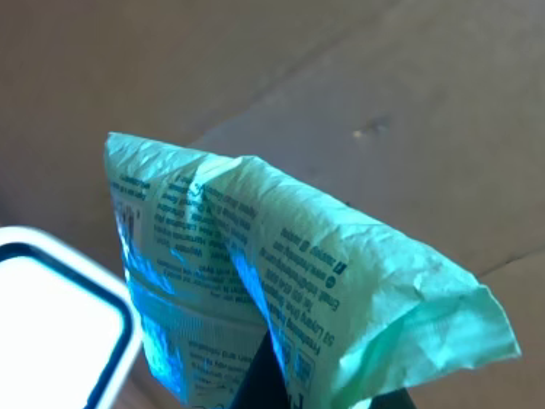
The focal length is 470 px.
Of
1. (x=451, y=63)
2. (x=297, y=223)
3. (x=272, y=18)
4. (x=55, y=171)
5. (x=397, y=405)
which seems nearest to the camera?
(x=397, y=405)

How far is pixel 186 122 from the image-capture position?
0.875 ft

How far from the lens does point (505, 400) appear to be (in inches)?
10.17

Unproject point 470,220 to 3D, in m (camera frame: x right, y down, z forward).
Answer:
(0.102, 0.008, 0.231)

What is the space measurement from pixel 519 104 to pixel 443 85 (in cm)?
3.6

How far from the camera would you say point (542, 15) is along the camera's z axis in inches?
7.49

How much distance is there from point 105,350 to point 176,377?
5.05 inches

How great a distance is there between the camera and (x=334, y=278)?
73 mm

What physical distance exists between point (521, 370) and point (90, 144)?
278 mm

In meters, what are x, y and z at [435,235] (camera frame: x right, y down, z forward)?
(0.086, 0.016, 0.240)

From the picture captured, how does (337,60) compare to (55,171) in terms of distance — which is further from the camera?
(55,171)

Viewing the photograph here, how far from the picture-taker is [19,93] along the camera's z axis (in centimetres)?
29.6

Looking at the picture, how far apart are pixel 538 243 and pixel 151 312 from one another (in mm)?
193

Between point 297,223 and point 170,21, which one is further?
point 170,21

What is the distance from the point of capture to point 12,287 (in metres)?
0.21

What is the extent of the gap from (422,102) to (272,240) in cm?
16.3

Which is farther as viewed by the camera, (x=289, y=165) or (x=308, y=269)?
(x=289, y=165)

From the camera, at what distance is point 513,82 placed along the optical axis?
0.20 meters

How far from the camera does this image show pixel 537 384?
0.25 meters

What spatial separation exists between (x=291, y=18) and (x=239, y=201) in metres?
0.16

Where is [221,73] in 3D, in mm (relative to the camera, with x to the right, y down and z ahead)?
(-26, -69, 250)

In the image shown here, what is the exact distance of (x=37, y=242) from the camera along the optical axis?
22.4 centimetres

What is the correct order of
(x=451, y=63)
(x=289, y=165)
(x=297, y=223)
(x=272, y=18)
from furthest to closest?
(x=289, y=165) → (x=272, y=18) → (x=451, y=63) → (x=297, y=223)
